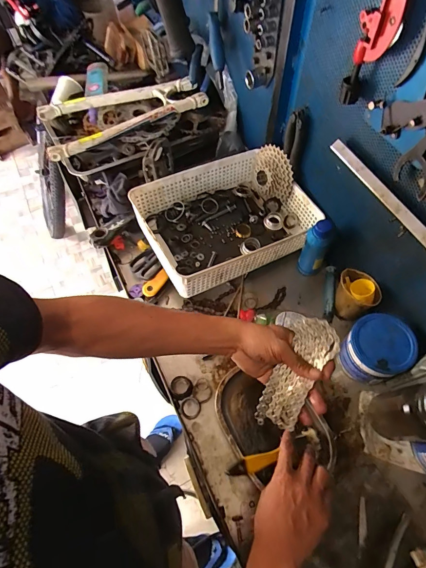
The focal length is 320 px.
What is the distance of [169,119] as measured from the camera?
77.4cm

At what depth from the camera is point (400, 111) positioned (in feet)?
1.327

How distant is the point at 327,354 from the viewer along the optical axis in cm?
43.9

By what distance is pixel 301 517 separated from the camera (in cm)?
39.4

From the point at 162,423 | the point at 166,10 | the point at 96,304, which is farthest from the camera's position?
the point at 162,423

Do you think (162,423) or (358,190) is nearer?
(358,190)

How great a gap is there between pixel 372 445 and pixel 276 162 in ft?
1.840

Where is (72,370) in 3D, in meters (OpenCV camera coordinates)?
(-0.586, 0.362, 1.372)

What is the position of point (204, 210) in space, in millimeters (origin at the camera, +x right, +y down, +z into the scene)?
(-18, -162, 716)

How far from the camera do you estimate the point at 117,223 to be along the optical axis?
0.723 m

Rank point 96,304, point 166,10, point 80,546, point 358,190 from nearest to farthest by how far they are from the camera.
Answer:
point 80,546, point 96,304, point 166,10, point 358,190

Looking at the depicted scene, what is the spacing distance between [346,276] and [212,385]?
327 millimetres

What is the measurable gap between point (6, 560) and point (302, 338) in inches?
14.49

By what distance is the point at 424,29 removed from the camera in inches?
13.61

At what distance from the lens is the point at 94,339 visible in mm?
415

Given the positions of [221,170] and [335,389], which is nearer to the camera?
[335,389]

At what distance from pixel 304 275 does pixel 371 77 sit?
0.369m

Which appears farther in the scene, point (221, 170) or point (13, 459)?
point (221, 170)

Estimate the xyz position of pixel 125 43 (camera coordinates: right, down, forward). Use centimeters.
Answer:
(-27.5, -75.8, 105.0)

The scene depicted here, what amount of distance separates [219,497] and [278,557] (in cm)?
14.8

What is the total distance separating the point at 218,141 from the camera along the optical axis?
32.28 inches

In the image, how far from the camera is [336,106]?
1.740 feet

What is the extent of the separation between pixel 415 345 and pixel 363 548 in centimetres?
31.3
